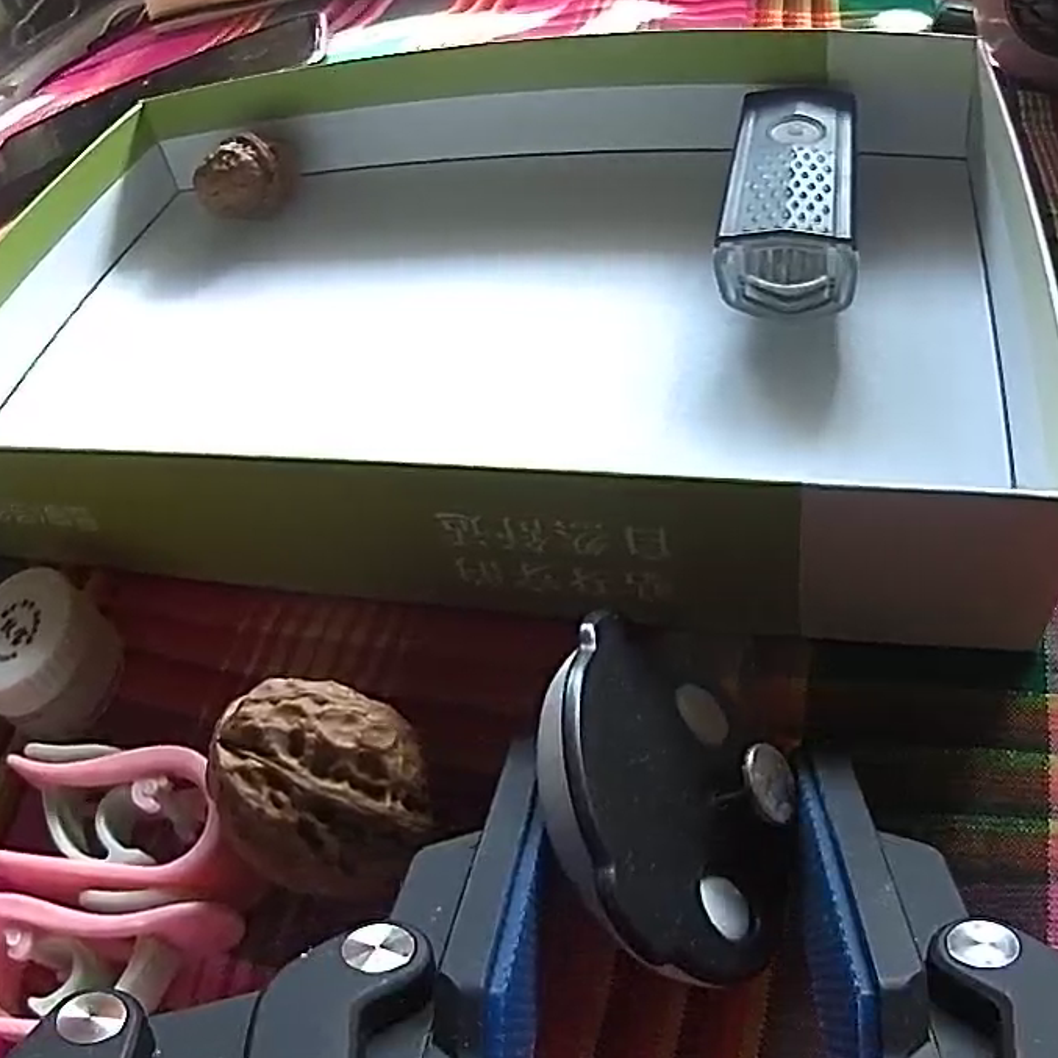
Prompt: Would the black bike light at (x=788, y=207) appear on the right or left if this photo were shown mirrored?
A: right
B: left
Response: B

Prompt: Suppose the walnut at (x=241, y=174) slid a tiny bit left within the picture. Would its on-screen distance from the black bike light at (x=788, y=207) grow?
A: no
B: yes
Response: B

